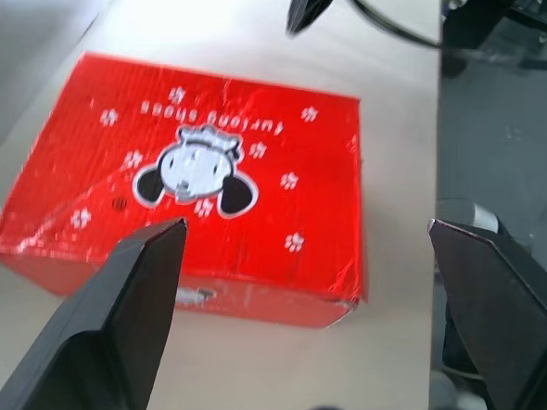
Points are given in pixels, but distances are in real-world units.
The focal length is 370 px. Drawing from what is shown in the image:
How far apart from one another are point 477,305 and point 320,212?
14.2 centimetres

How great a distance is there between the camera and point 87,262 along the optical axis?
194mm

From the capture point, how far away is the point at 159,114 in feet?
0.80

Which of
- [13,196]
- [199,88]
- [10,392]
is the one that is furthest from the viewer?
[199,88]

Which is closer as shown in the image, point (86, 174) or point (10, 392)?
point (10, 392)

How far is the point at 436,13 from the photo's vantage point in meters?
0.44

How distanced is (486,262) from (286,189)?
0.15m

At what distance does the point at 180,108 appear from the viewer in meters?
0.25

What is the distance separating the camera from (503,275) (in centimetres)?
7.0

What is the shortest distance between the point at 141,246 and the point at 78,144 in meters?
0.18

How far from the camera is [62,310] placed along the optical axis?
0.206ft

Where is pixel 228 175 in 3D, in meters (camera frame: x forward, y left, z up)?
(0.225, 0.028, 0.018)

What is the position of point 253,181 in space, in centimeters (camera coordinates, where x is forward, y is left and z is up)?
(22.4, 1.2, 1.4)

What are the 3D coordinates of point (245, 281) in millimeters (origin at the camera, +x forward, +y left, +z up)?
(195, 15, -41)

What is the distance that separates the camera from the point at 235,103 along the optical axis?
0.825 ft

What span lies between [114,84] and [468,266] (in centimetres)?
24.8

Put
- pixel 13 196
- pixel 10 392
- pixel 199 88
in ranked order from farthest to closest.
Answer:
pixel 199 88 → pixel 13 196 → pixel 10 392

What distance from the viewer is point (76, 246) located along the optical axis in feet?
0.64

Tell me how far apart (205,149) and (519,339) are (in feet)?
0.65

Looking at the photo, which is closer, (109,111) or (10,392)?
(10,392)

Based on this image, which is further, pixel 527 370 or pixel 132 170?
pixel 132 170

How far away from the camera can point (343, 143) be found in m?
0.24
